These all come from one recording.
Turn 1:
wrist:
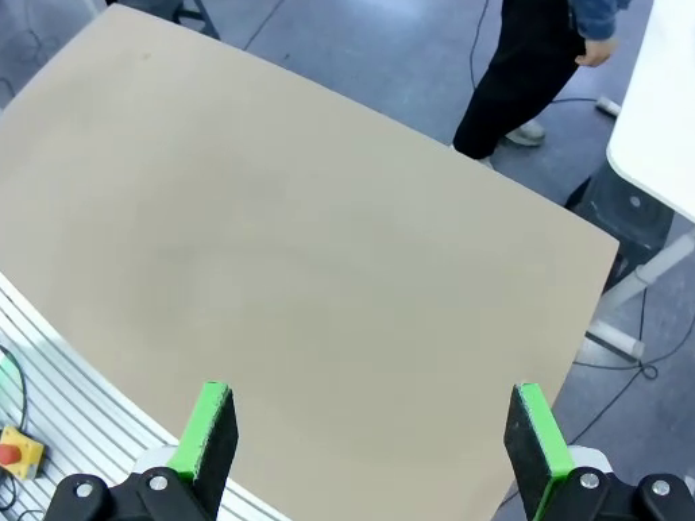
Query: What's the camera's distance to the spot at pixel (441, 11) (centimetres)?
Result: 212.7 cm
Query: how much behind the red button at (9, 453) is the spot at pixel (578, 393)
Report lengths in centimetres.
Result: 81.1 cm
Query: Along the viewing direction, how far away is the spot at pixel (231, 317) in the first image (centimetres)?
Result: 67.7 cm
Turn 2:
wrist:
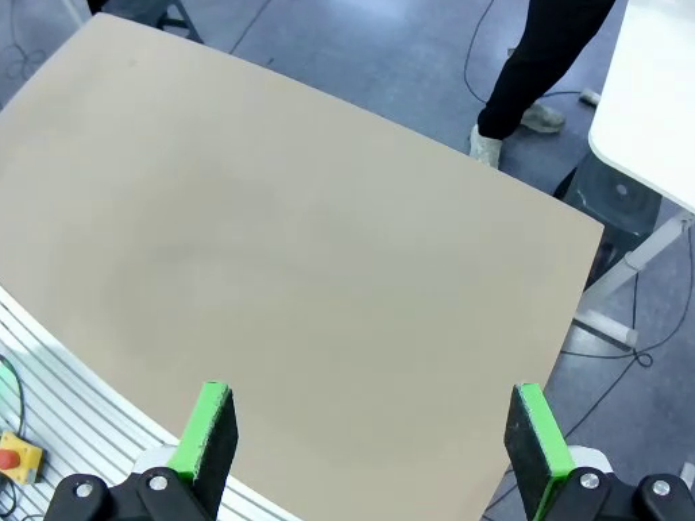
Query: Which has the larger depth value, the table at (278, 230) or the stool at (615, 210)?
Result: the stool
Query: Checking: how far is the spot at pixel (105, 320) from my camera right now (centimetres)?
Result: 68.5 cm
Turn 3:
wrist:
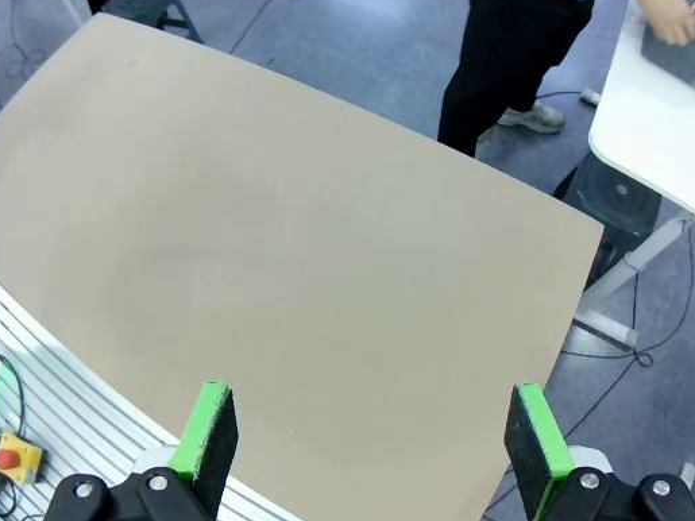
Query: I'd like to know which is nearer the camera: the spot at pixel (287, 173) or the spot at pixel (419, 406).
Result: the spot at pixel (419, 406)
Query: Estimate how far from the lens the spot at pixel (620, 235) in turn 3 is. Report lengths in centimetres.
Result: 124.5 cm
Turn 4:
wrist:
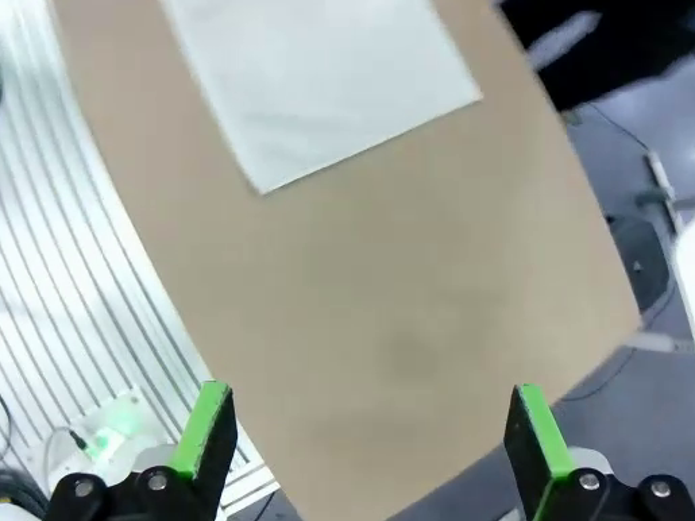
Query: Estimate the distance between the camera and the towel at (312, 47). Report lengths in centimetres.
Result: 58.4 cm
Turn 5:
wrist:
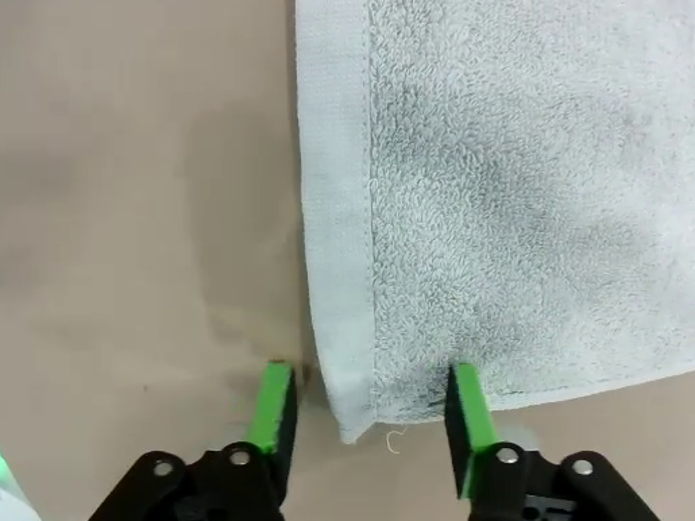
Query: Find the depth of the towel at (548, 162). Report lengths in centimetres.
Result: 12.9 cm
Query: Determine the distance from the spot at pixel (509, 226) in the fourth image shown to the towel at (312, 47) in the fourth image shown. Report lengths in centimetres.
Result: 35.2 cm
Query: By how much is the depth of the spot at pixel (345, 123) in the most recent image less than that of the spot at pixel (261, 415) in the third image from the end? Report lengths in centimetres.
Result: 50.7 cm
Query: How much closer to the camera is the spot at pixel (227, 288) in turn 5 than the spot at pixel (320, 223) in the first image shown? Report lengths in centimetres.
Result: 58.9 cm
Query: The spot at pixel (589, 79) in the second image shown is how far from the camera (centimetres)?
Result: 196.2 cm
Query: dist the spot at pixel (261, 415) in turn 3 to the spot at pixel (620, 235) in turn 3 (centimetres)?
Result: 111.8 cm
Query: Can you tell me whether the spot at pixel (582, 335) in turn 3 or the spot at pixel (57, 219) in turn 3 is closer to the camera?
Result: the spot at pixel (57, 219) in turn 3
